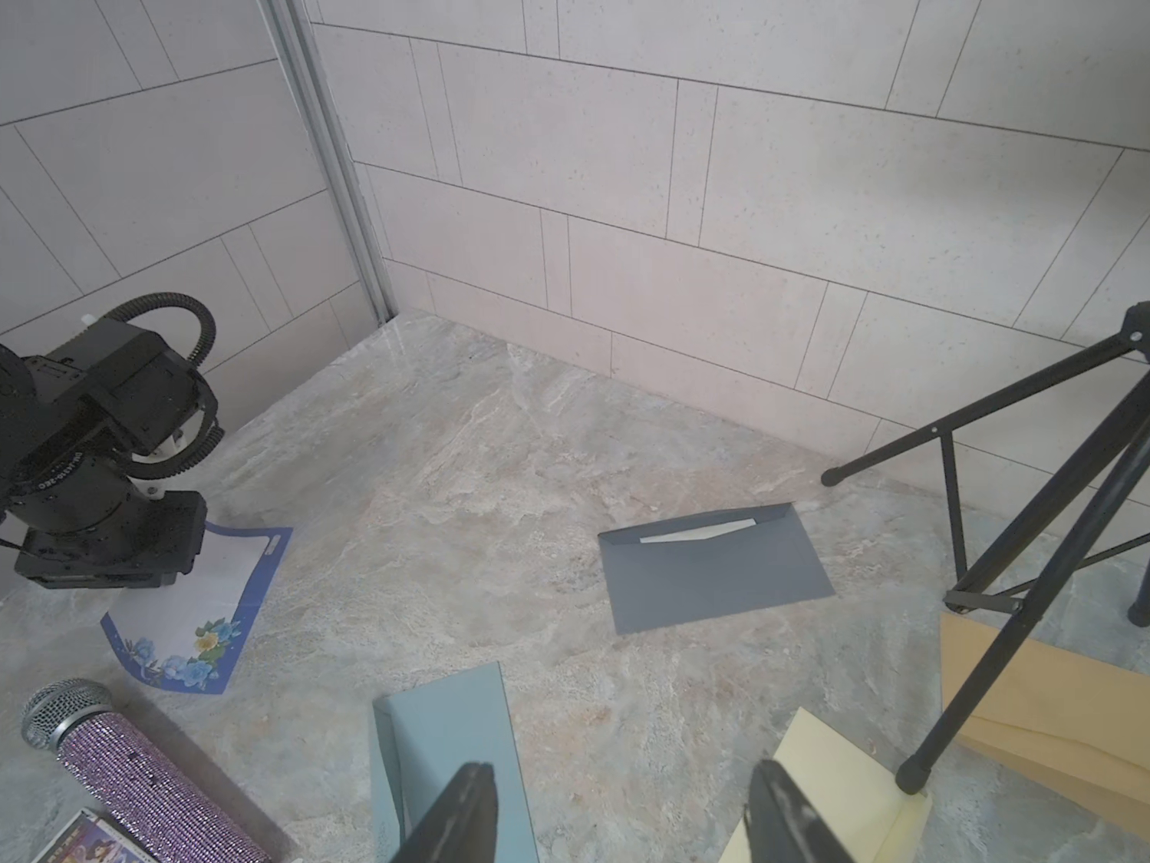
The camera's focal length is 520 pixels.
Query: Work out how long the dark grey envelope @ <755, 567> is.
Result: Approx. 22.1 centimetres
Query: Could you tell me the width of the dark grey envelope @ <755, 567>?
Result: Approx. 11.0 centimetres
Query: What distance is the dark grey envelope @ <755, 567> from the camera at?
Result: Approx. 53.1 centimetres
